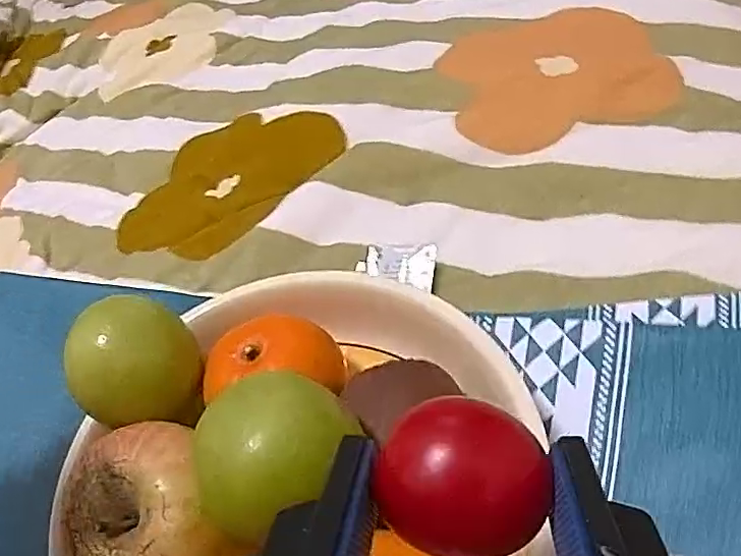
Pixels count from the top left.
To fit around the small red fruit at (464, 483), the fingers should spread 0.031 meters.
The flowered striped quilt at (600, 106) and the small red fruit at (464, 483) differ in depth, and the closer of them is the small red fruit.
